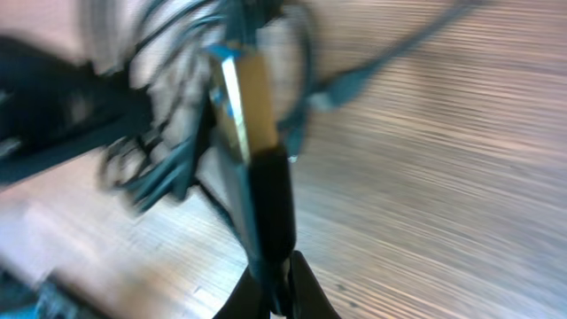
range the surface at (224,286) to the surface at (92,299): 292 mm
the surface at (471,175) camera depth: 187 mm
the surface at (49,26) distance from viewpoint: 369 mm
camera range to the surface at (92,299): 454 mm
the surface at (125,242) compared to the surface at (407,42), nearer: the surface at (407,42)
the surface at (224,286) range from camera: 311 mm
